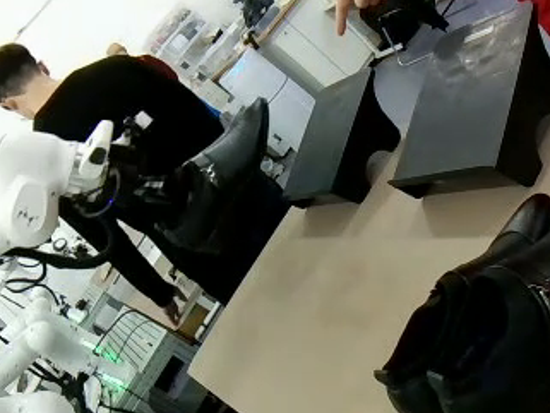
1. Camera-to-point (319, 341) range in centimetres?
Approx. 85.7 centimetres.
2. What's the distance between point (319, 341) and point (326, 227) in centimetres?
Approx. 29.9 centimetres.
3. Say the depth of point (122, 317). Give it in centimetres.
Approx. 267.7 centimetres.
